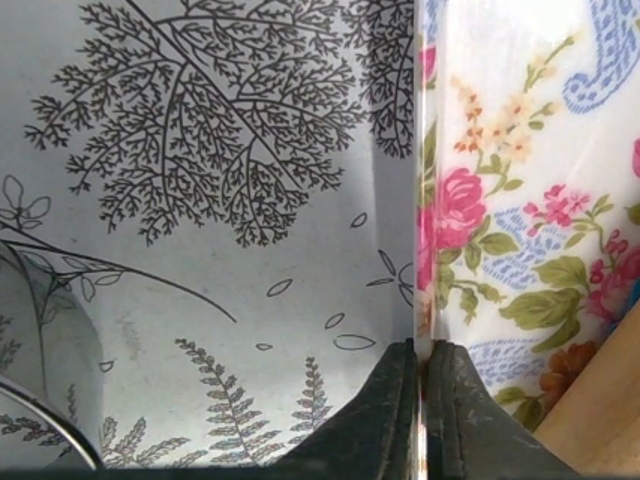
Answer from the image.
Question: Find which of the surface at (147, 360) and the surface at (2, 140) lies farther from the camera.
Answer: surface at (147, 360)

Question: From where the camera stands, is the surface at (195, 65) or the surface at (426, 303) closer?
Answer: surface at (195, 65)

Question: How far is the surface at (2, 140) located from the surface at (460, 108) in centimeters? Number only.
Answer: 7.8

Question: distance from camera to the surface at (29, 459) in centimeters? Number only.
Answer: 14.1

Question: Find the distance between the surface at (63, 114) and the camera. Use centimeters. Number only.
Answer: 11.2

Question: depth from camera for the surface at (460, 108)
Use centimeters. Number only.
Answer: 12.4

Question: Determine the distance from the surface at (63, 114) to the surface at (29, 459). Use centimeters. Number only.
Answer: 7.3

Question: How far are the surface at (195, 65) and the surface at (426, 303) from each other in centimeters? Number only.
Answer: 6.7

